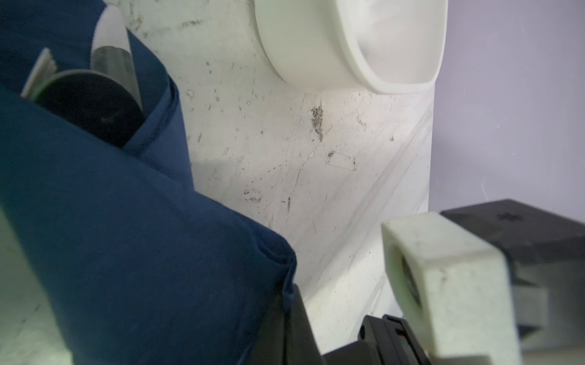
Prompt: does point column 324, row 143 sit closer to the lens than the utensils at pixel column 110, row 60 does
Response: no

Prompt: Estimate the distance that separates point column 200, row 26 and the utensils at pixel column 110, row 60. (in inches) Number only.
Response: 1.9

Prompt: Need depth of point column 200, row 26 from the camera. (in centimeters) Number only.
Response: 10.7

